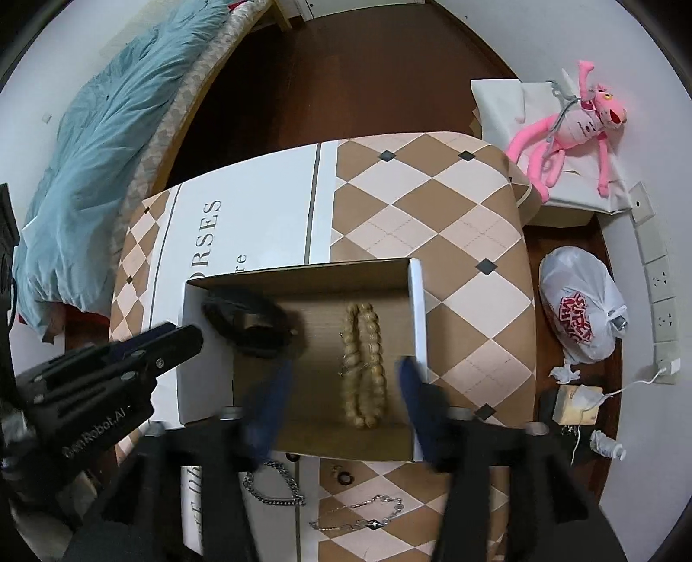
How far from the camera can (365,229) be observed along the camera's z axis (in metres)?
0.234

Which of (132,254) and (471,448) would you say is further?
(132,254)

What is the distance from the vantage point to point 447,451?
2.60 inches

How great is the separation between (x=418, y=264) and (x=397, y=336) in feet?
0.263

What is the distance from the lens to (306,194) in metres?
0.258

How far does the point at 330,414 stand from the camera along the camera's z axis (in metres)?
0.209

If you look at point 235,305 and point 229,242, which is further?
point 229,242

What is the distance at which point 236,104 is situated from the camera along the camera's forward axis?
1.015 m

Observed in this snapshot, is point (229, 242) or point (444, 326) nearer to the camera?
point (444, 326)

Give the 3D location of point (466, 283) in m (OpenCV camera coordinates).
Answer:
(0.100, -0.009, 0.203)

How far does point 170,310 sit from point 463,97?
111.3cm

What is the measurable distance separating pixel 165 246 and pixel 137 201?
0.251 metres

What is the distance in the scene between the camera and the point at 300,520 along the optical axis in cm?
19.2

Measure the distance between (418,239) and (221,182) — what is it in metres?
0.255

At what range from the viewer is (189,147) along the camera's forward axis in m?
1.016

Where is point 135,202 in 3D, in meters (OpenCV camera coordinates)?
(-0.435, -0.190, 0.406)

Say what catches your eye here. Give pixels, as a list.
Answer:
- white bag (579, 316)
- silver chain bracelet (270, 486)
- blue cover (86, 142)
- pink plush toy (570, 126)
- tan bead bracelet (360, 358)
- thin silver chain (373, 525)

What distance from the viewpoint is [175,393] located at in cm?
25.3
